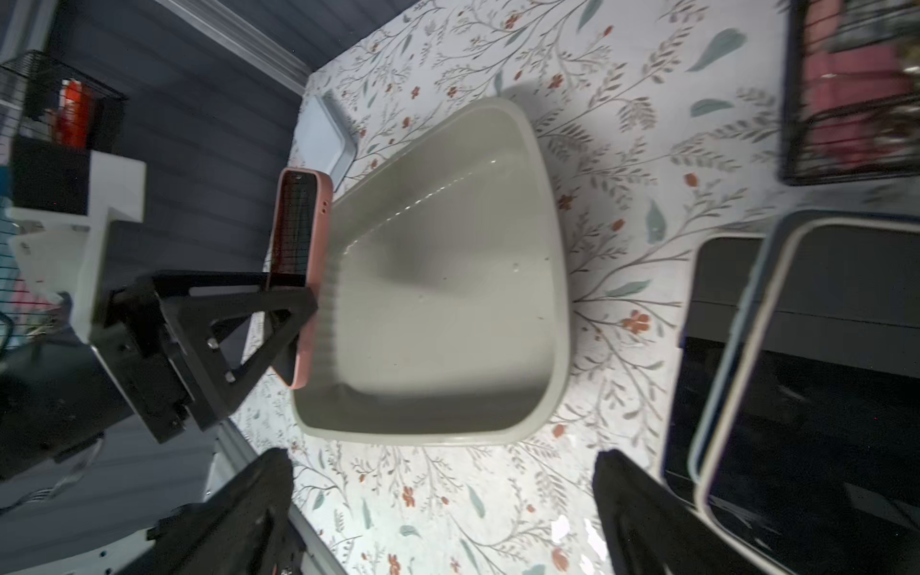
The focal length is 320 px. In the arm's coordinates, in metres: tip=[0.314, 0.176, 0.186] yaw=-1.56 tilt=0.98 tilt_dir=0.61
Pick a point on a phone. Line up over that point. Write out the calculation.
Phone: pixel (299, 249)
Going straight down, the gripper lands at: (612, 421)
Offset right in the image ≈ -0.145 m
Offset up in the image ≈ 0.106 m
Image right, in the arm's axes = (cos(yaw), sin(yaw)) = (cos(-1.56), sin(-1.56)) = (0.011, -1.000)
Image up, in the arm's axes = (-sin(yaw), cos(yaw)) = (1.000, 0.011)
Move = offset right × image right + offset up × image up = -0.145 × (0.011, -1.000) + 0.106 × (1.000, 0.011) = (0.104, 0.146) m
Target = tip + move = (0.314, 0.176) + (0.104, 0.146) = (0.418, 0.322) m
Length of the move = √(0.104² + 0.146²) = 0.179 m
Lined up to begin with (within 0.02 m)? 0.179 ≥ 0.02, so no
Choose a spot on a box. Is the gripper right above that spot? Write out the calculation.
Box: pixel (447, 309)
Going straight down, the gripper lands at: (612, 421)
Offset right in the image ≈ -0.145 m
Offset up in the image ≈ 0.093 m
Image right, in the arm's axes = (cos(yaw), sin(yaw)) = (cos(-1.56), sin(-1.56)) = (0.011, -1.000)
Image up, in the arm's axes = (-sin(yaw), cos(yaw)) = (1.000, 0.011)
Move = offset right × image right + offset up × image up = -0.145 × (0.011, -1.000) + 0.093 × (1.000, 0.011) = (0.091, 0.146) m
Target = tip + move = (0.314, 0.176) + (0.091, 0.146) = (0.405, 0.322) m
Length of the move = √(0.091² + 0.146²) = 0.172 m
Lined up (within 0.02 m)? 0.172 ≥ 0.02, so no
